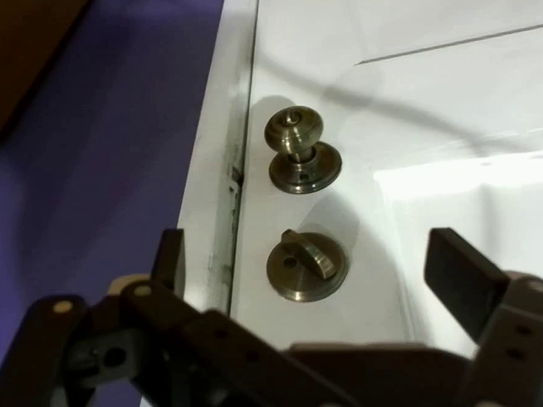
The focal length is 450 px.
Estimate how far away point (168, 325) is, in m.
0.095
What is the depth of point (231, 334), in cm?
9.0
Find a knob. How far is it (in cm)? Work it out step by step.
Location: (306, 163)
Opposite edges: (278, 112), (316, 190)
Apparent size = sqrt((316 - 278)^2 + (190 - 112)^2) = 87 px
Real size ≈ 7.8 cm
Depth = focal length * real size / apparent size = 450 * 7.8 / 87 = 40.3 cm
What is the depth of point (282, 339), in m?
0.319
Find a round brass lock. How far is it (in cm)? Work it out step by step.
Location: (306, 261)
Opposite edges: (272, 250), (340, 284)
Apparent size = sqrt((340 - 272)^2 + (284 - 250)^2) = 76 px
Real size ≈ 6.0 cm
Depth = focal length * real size / apparent size = 450 * 6.0 / 76 = 35.5 cm
